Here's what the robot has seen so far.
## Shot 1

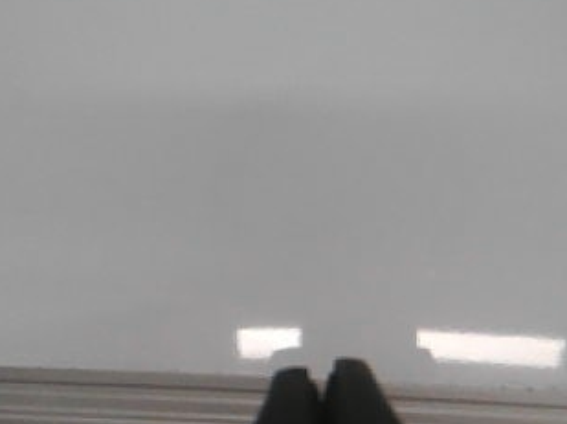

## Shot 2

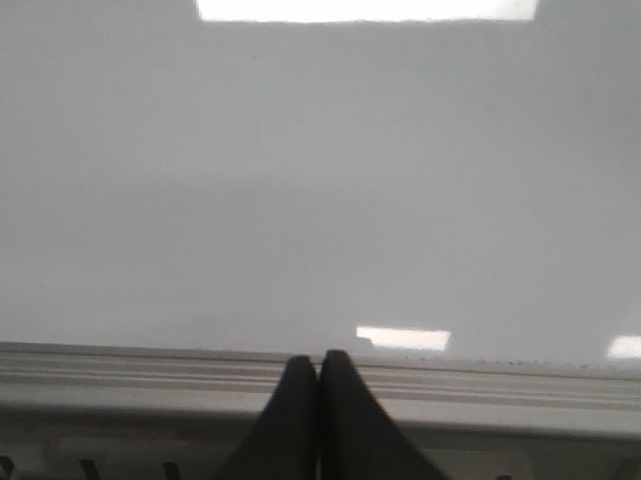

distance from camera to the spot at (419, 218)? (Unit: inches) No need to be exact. 7 inches
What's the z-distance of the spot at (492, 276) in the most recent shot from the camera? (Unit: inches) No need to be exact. 7 inches
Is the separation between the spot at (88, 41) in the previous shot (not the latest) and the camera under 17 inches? yes
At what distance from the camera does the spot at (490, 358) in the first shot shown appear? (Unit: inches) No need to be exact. 7 inches
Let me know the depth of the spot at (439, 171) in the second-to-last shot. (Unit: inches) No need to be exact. 7 inches
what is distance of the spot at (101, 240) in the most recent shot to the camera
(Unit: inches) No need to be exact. 7 inches
